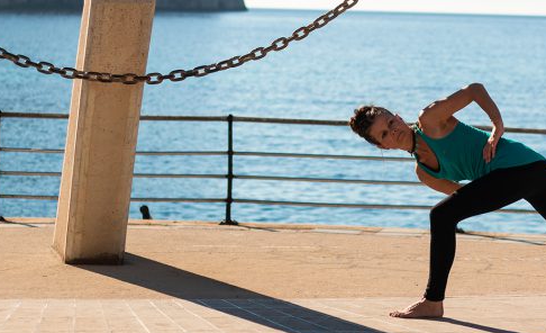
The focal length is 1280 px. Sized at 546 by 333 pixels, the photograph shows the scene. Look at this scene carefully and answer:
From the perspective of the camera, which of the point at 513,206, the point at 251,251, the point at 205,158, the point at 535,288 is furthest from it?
the point at 205,158

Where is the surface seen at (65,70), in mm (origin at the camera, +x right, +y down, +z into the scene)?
(-1374, -637, 8578)

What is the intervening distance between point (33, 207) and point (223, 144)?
66.8 feet

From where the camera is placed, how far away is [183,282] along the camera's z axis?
29.4ft

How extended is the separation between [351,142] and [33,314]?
52320 mm

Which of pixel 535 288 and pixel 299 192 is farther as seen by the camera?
pixel 299 192

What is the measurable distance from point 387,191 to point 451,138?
36.4 metres

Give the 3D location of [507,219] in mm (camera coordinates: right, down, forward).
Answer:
(7501, 1709, 40663)

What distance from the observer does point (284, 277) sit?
9.25 meters

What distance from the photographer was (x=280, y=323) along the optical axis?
278 inches

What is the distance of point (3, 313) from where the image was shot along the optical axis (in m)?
7.23

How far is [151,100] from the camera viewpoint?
260 ft

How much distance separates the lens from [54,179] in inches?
1866

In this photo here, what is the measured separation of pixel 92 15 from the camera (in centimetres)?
947

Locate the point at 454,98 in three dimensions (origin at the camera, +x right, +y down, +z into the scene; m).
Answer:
(0.95, -0.36, 6.69)

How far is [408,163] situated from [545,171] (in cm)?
4280

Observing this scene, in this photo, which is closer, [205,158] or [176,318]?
[176,318]

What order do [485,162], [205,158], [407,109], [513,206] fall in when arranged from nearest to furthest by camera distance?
[485,162], [513,206], [205,158], [407,109]

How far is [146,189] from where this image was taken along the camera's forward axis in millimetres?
44041

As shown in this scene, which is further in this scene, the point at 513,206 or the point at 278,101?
the point at 278,101

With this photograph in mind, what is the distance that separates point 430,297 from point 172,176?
33.0ft

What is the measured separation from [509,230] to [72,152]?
29467 millimetres

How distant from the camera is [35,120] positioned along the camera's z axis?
208 ft
